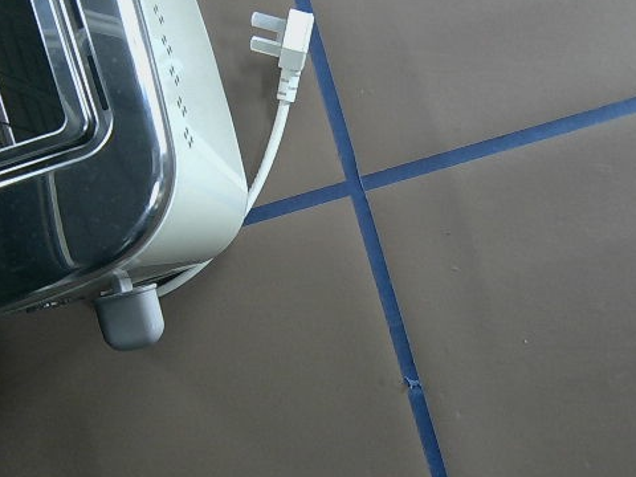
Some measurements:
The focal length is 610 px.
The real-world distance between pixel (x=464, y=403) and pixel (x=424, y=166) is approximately 0.154 metres.
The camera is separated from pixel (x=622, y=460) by 0.384 metres.
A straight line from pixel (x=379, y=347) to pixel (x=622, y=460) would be 0.168 metres long.
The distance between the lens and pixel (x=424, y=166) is 0.395 metres.
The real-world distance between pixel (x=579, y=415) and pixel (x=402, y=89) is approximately 0.237 metres.
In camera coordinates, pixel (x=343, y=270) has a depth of 0.398 metres.
